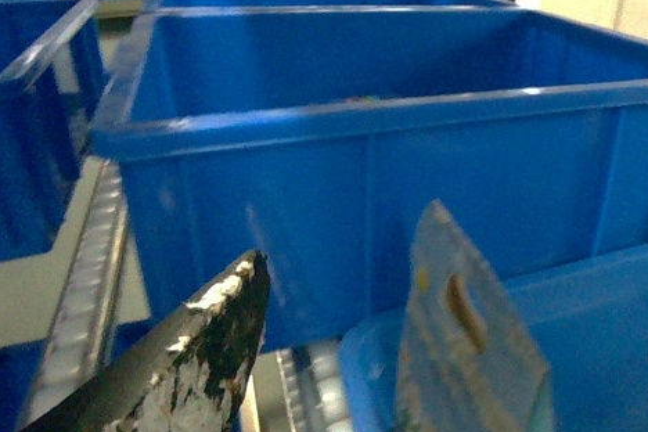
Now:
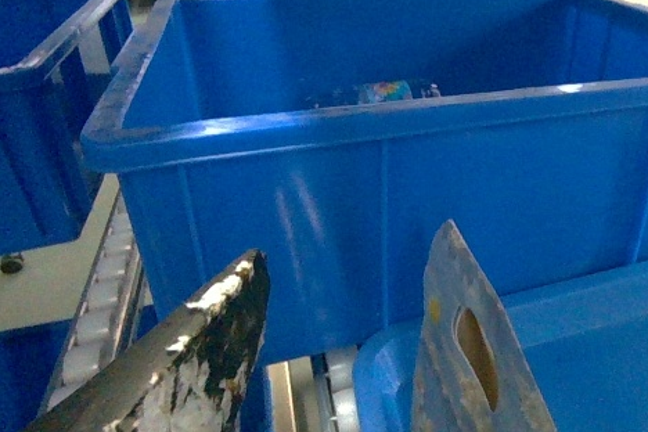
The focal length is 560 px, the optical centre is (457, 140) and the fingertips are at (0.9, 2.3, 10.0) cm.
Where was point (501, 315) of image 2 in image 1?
[486, 273]
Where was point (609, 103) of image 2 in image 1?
[569, 104]
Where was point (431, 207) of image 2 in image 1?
[410, 201]
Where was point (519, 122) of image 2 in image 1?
[490, 120]
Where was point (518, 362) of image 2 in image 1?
[503, 305]
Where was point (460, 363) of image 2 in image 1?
[448, 322]
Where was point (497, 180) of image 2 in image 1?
[470, 176]
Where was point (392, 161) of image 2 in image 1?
[376, 156]
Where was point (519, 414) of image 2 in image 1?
[505, 347]
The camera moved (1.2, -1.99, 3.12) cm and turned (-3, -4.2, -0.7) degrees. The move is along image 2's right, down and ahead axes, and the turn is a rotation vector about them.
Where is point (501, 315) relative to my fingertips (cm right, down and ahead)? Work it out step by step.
In image 1: (486, 273)
Lens distortion: small
Corrected for the turn = (486, 273) rotated by (3, 4.2, 0.7) degrees = (525, 244)
Shift in y = 244 − 315 = -71 px
Pixels from centre = 244 − 140 = 104 px
Depth = (focal length × move down − pixels from centre × move ahead) ÷ shift = (560 × (-1.99) − 104 × 3.12) ÷ (-71) = (-1114.4 − 324.48) ÷ (-71) = -1438.88 ÷ (-71) = 20.3 cm
Right of the camera = (x − centre x) × depth ÷ focal length = (501 − 457) × 20.3 ÷ 560 = 1.6 cm
Down from the camera = (y − centre y) × depth ÷ focal length = (315 − 140) × 20.3 ÷ 560 = 6.3 cm
From the fingertips = (right, down, depth) − fingertips = (1.6, 6.3, 20.3) − (0.9, 2.3, 10.0) = (0.7, 4.0, 10.3) cm
Is that point where the fingertips would close? no
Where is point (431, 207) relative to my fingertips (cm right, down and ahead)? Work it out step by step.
In image 1: (410, 201)
Lens distortion: small
Corrected for the turn = (410, 201) rotated by (3, 4.2, 0.7) degrees = (451, 171)
Shift in y = 171 − 207 = -36 px
Pixels from centre = 171 − 140 = 31 px
Depth = (focal length × move down − pixels from centre × move ahead) ÷ shift = (560 × (-1.99) − 31 × 3.12) ÷ (-36) = (-1114.4 − 96.72) ÷ (-36) = -1211.12 ÷ (-36) = 33.6 cm
Right of the camera = (x − centre x) × depth ÷ focal length = (431 − 457) × 33.6 ÷ 560 = -1.6 cm
Down from the camera = (y − centre y) × depth ÷ focal length = (207 − 140) × 33.6 ÷ 560 = 4.0 cm
From the fingertips = (right, down, depth) − fingertips = (-1.6, 4.0, 33.6) − (0.9, 2.3, 10.0) = (-2.5, 1.7, 23.6) cm
Is that point where the fingertips would close? no
